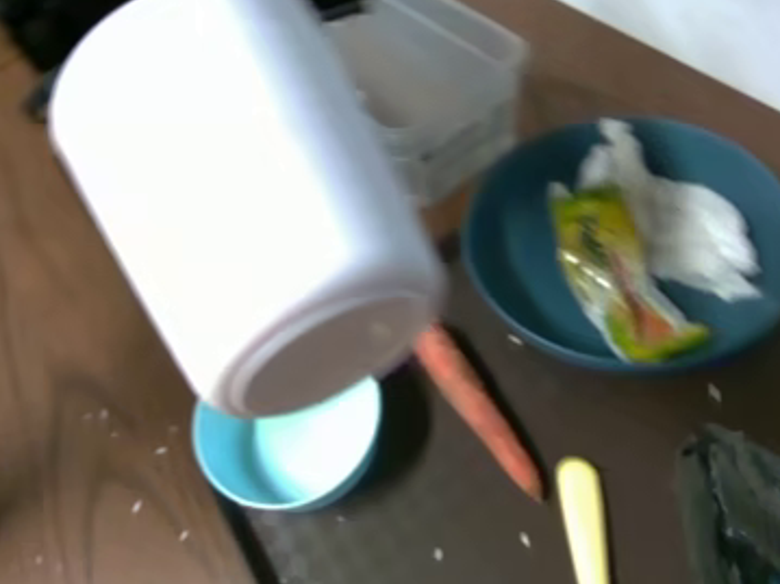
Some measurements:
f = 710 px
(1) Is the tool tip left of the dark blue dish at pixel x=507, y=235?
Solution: Yes
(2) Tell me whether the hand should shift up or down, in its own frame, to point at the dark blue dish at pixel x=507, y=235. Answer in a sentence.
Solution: Shift down.
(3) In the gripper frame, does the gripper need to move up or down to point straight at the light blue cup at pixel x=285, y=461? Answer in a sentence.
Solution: You'd move down.
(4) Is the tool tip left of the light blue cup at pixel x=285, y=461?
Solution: No
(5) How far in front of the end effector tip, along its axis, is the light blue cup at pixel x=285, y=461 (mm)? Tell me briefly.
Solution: Still 290 millimetres.
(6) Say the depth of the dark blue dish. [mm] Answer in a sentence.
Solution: I'd estimate 506 millimetres.
